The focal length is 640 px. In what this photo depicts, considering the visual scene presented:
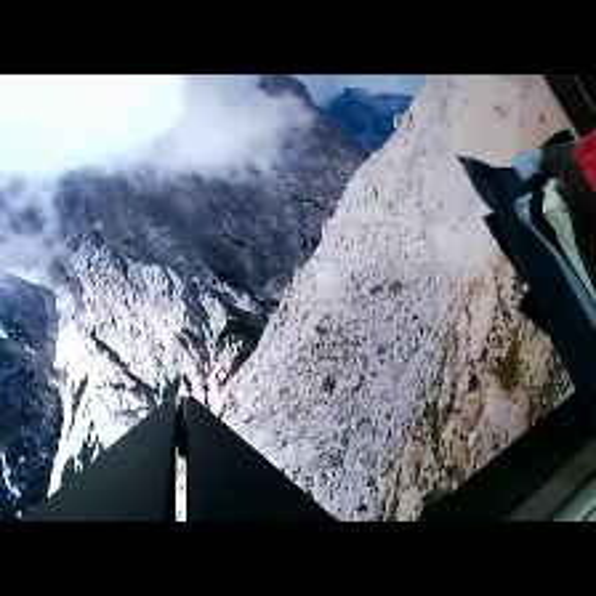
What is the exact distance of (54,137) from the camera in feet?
1.809

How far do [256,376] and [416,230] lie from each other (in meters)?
0.264

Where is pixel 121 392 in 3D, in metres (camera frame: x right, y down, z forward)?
(-0.120, 0.066, 0.498)

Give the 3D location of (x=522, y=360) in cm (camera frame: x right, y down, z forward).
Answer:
(26.7, 5.7, 69.1)

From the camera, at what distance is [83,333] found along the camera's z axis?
503 mm

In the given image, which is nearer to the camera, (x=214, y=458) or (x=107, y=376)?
(x=214, y=458)

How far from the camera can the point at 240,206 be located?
2.000 feet

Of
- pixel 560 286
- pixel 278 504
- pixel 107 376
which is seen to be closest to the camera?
pixel 278 504

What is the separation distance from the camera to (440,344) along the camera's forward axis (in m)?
0.651

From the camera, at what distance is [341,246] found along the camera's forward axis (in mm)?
642

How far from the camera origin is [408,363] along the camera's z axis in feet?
2.058

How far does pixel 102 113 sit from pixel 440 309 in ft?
1.260

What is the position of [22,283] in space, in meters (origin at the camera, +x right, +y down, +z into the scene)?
(-0.198, -0.019, 0.499)

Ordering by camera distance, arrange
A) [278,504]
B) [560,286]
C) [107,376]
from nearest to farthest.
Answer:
[278,504]
[107,376]
[560,286]

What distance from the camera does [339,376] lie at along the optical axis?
1.915ft

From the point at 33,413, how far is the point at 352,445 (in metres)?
0.271

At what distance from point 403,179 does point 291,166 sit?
5.44 inches

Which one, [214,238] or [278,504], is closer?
[278,504]

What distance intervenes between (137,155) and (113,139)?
0.082ft

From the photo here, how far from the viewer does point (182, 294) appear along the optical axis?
549 millimetres

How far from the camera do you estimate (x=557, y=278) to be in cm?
71.1

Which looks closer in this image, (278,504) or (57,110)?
(278,504)

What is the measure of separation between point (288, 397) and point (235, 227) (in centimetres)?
16.7
